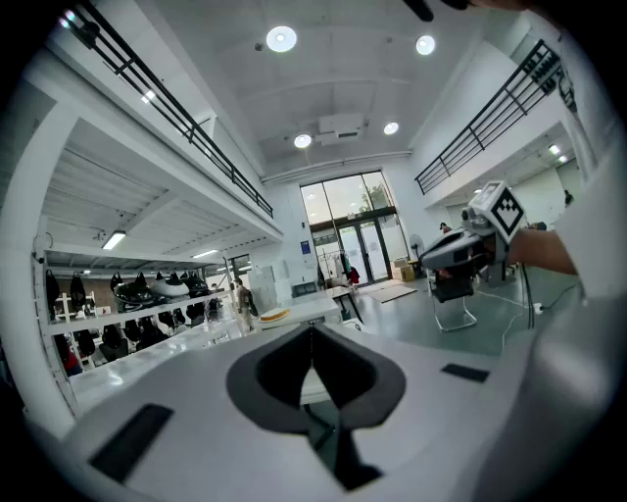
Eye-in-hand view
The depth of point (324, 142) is 4.25m.
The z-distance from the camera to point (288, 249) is 5.07m.
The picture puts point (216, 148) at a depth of 2.08m.
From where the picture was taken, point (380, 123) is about 3.82m away.
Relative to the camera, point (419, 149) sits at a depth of 4.26m.
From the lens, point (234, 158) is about 3.18m away.
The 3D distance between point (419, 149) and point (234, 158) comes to 6.41m.
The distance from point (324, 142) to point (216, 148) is 3.53m.
